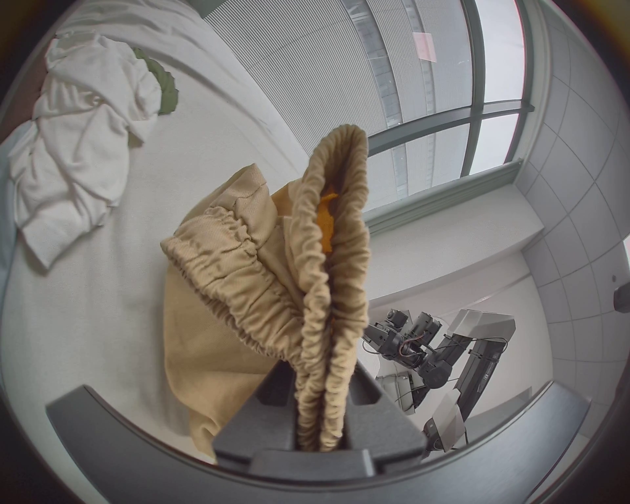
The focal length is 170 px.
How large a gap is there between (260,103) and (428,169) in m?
1.638

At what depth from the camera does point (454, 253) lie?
1.591 meters

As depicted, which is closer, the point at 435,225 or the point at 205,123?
the point at 205,123

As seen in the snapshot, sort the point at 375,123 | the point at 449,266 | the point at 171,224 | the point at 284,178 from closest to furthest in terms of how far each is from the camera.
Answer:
1. the point at 171,224
2. the point at 284,178
3. the point at 375,123
4. the point at 449,266

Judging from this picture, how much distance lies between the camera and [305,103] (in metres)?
0.899

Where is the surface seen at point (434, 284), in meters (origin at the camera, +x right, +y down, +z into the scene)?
(1.538, 0.421, 1.888)

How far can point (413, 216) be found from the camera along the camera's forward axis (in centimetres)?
182.0

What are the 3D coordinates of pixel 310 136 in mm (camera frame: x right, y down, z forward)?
(-35, -872, 1123)

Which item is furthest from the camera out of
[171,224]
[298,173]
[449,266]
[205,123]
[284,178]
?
[449,266]

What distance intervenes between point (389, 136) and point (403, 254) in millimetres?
1285

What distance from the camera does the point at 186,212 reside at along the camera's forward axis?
0.610ft

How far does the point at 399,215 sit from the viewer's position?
1792 millimetres

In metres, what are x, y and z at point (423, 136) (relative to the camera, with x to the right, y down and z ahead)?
(0.920, -0.981, 1.113)

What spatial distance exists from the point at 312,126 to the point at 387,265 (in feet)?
5.339

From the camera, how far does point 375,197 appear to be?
1.640m

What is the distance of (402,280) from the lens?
1.796m

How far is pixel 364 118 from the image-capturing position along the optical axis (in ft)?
3.457

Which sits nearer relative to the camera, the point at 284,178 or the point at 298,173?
the point at 284,178

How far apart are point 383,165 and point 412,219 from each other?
85.7cm

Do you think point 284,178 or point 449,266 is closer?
point 284,178

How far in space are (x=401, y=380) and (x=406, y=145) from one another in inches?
101.32

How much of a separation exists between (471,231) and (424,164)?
3.287 ft

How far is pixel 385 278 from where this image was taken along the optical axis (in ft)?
6.186
